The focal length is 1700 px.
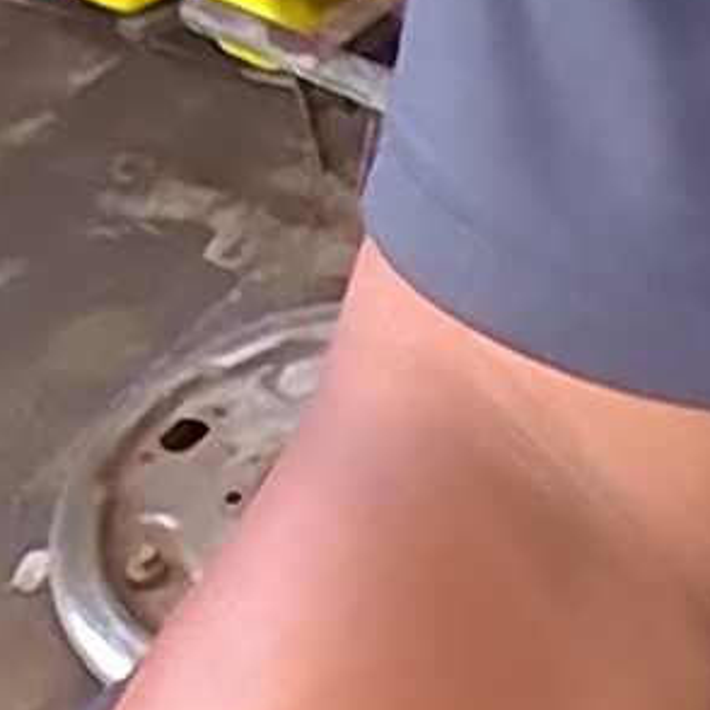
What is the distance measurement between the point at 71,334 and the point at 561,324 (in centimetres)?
82.1

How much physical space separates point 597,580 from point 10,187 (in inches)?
36.35

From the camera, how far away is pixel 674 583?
255 millimetres

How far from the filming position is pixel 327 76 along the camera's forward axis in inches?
37.70

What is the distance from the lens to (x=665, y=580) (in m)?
0.254

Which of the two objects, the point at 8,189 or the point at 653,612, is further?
the point at 8,189

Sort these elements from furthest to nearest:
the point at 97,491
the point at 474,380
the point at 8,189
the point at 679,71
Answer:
the point at 8,189 > the point at 97,491 > the point at 474,380 > the point at 679,71

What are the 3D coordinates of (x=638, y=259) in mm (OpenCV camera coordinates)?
(39, -13, 232)

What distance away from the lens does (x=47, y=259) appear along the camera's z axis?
1074mm

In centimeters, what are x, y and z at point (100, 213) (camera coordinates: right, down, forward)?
(-16.0, -8.9, 108.6)

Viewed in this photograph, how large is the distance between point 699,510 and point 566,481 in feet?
0.074

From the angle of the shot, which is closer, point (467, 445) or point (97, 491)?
point (467, 445)

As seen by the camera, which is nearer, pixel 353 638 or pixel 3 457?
pixel 353 638

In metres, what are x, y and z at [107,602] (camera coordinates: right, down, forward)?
(-0.123, 0.123, 0.859)

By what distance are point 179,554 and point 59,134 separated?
37.0 cm

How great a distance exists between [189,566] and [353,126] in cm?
28.8

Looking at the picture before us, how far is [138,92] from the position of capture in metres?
1.135

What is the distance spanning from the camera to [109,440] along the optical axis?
3.063ft

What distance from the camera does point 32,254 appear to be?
107.7 centimetres

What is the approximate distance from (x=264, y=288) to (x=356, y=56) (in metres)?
0.159

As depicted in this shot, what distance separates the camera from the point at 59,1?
115.3cm

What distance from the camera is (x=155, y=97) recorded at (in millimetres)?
1129

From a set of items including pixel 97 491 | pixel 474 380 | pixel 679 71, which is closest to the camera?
pixel 679 71
